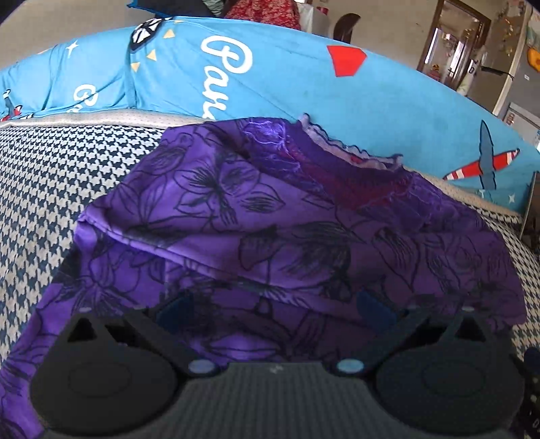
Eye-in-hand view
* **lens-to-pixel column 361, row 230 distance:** 22.2 cm.
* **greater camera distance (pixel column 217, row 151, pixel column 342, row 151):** Pixel column 342, row 151.
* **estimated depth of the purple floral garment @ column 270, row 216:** 23.1 cm.
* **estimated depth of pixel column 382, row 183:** 29.7 cm.
